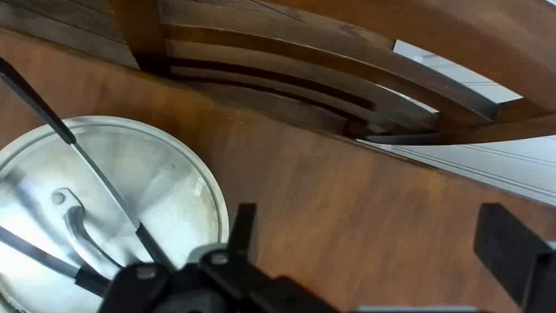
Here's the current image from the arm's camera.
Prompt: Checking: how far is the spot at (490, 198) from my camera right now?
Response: 50.4 centimetres

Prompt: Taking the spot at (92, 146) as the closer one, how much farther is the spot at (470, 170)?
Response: 34.2 centimetres

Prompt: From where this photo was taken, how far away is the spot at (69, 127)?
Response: 31.8 centimetres

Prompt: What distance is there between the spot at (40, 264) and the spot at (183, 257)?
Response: 10.9 centimetres

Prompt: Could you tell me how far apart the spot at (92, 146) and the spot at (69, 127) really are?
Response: 2.1 centimetres

